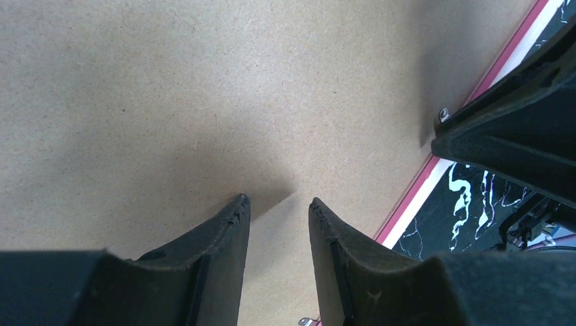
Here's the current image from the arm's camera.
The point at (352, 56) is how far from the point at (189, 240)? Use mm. 113
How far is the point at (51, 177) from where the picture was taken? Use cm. 10.8
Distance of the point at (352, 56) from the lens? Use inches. 5.7
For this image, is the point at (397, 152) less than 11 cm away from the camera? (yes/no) No.
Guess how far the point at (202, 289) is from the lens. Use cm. 6.2
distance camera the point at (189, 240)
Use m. 0.087
